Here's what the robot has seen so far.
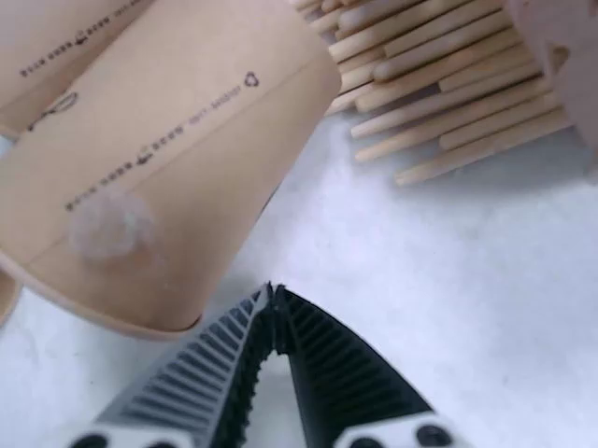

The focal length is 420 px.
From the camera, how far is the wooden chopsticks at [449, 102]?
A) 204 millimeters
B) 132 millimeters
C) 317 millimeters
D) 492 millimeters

B

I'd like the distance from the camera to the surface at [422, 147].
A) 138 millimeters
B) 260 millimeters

A

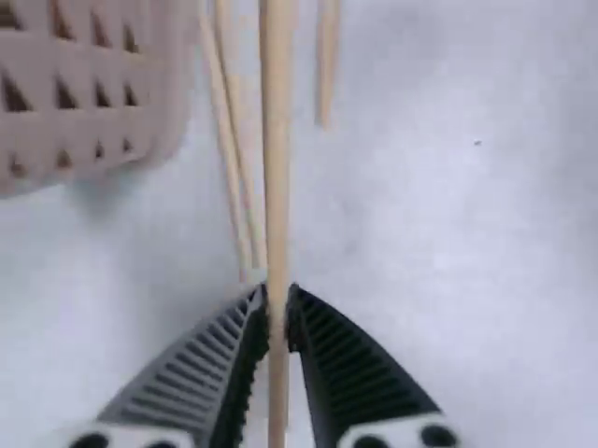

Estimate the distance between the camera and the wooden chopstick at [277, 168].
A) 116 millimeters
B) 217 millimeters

A

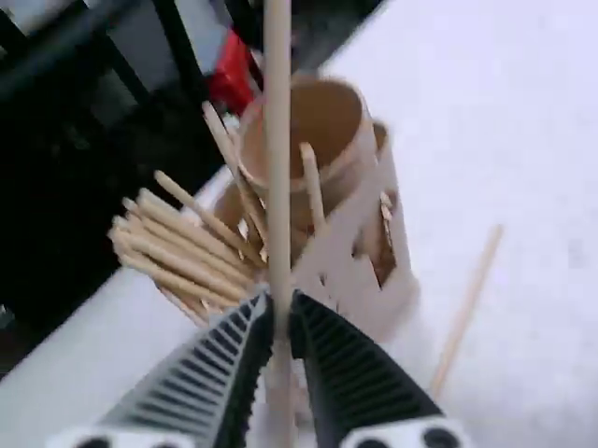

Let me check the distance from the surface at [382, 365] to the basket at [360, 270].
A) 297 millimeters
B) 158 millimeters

B

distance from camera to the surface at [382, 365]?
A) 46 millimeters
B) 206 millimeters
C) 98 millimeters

C

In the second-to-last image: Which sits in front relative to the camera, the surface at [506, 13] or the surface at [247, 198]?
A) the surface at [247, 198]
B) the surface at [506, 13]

B

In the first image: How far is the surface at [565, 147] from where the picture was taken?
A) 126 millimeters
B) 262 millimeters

A

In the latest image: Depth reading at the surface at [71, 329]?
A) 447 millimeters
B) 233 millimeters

A

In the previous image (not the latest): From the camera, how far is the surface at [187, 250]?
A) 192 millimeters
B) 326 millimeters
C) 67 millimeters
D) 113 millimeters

A

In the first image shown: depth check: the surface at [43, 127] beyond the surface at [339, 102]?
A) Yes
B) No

B

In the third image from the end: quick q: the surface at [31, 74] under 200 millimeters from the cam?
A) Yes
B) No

A

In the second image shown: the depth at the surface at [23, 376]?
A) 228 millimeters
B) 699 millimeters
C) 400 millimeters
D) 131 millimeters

A

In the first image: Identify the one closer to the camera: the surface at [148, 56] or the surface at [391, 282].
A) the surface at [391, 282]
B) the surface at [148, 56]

B

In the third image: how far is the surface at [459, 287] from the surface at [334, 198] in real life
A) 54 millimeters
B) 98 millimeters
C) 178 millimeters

C

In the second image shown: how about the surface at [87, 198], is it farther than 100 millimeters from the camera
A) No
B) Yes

B

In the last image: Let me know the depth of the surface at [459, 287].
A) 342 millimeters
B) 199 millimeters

A

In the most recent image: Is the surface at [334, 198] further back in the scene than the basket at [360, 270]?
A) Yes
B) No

B

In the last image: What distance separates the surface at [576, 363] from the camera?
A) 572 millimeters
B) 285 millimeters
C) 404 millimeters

B

